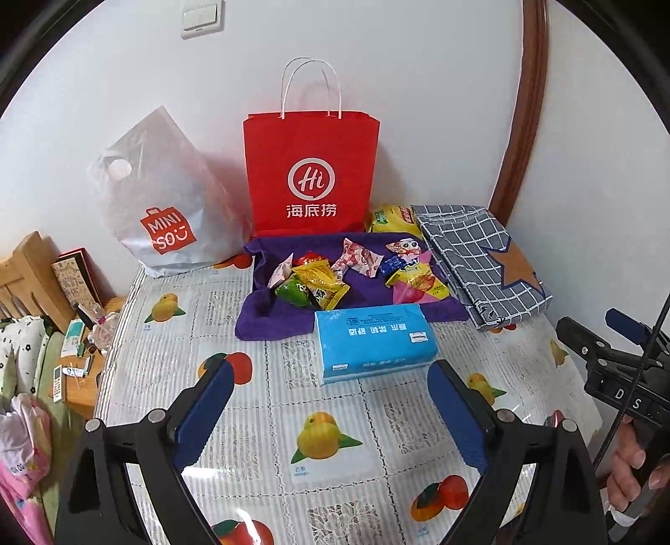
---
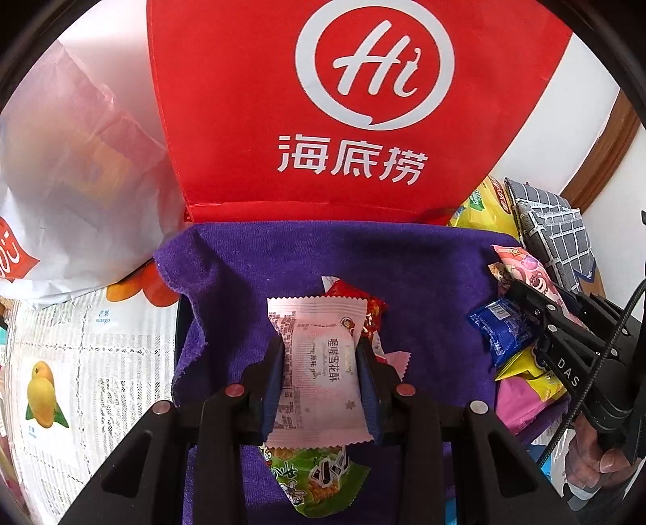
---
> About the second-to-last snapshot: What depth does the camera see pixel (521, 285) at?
Looks like 0.457 m.
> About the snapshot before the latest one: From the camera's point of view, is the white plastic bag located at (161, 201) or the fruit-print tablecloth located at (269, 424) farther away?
The white plastic bag sits farther back.
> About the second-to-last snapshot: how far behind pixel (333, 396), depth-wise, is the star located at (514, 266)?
by 0.172 m
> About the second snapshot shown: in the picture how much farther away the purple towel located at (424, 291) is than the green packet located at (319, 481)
Around 0.119 m deeper.
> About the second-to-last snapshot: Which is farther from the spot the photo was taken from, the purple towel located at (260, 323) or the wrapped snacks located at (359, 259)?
Farther: the wrapped snacks
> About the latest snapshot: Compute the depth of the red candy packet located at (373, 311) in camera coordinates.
I'd say 0.151 m.
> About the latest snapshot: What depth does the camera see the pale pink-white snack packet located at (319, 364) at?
Depth: 0.103 m.
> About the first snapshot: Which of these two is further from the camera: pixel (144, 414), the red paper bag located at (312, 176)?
Probably the red paper bag located at (312, 176).
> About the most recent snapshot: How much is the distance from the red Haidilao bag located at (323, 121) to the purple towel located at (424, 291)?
Approximately 0.156 m.
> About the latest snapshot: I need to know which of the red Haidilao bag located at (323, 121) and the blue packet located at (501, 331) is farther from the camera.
Probably the blue packet.
